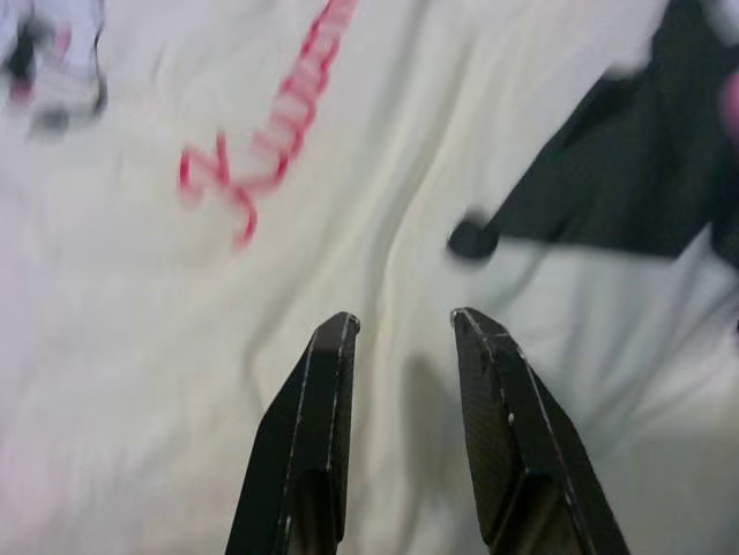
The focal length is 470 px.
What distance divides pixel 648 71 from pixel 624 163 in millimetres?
36

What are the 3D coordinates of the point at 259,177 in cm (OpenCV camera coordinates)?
(-4.9, -4.2, 19.7)

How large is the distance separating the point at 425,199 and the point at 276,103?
83 millimetres

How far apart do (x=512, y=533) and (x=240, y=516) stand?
42mm

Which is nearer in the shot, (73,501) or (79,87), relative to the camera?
(73,501)

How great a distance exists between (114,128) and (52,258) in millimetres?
66

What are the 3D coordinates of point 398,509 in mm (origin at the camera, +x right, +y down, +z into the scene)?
(7, 74, 150)

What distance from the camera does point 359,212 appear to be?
0.182 metres

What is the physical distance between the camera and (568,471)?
6.6 centimetres

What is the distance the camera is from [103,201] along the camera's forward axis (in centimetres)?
20.9

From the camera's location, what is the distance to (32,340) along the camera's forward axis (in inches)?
7.72

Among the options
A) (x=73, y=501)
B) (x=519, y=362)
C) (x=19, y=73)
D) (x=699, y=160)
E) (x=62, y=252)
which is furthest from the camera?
(x=19, y=73)

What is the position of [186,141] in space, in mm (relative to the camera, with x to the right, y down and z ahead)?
(-85, -61, 209)

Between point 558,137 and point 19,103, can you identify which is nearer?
point 558,137

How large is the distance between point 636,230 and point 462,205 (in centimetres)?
5.7

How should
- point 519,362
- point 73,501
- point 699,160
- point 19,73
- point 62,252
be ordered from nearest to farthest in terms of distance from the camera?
point 519,362
point 699,160
point 73,501
point 62,252
point 19,73

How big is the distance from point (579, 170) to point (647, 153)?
0.021 metres

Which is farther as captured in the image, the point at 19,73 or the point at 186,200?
the point at 19,73

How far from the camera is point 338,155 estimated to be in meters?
0.192

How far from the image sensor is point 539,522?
0.227 feet

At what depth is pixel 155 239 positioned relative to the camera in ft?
0.649

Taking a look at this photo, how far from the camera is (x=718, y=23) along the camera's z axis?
0.159 metres

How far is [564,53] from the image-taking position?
182 mm
